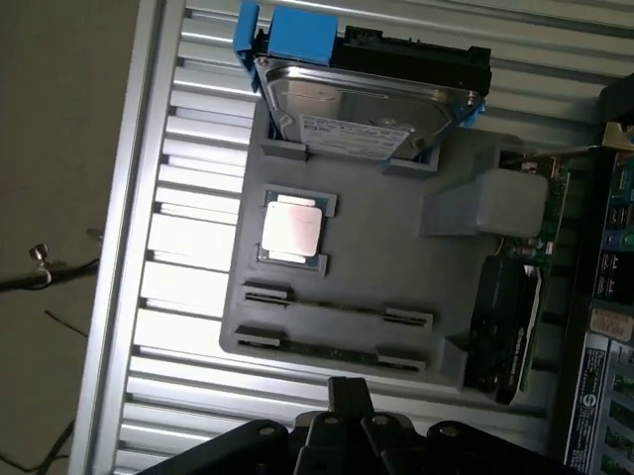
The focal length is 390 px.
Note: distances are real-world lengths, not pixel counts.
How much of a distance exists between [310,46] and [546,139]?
25.1 centimetres

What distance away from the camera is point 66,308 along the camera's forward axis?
1223mm

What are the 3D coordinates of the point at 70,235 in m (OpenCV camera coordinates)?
(-0.778, -0.023, 1.225)

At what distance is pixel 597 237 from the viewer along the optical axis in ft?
0.989

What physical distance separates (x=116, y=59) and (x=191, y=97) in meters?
1.146

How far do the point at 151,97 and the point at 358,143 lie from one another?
18.7cm

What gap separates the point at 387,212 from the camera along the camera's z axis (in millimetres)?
310

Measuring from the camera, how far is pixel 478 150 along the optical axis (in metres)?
0.312

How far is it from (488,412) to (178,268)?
0.282 metres

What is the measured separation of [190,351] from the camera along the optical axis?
1.047 ft

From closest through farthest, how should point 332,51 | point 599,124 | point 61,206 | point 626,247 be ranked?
point 332,51 < point 626,247 < point 599,124 < point 61,206

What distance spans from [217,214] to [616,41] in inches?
14.01

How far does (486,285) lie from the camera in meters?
0.276

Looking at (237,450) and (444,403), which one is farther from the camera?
(444,403)

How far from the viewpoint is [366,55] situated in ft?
0.530

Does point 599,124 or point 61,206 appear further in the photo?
point 61,206

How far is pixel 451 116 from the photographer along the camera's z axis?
182mm

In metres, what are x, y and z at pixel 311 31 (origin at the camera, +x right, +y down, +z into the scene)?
(-0.002, -0.085, 0.156)

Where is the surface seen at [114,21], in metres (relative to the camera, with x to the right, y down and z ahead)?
(-0.641, -0.702, 1.224)

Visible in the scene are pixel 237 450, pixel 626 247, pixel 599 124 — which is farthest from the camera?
pixel 599 124

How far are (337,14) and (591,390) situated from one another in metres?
0.364

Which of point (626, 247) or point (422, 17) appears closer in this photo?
point (626, 247)

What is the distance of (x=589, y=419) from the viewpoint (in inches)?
11.91
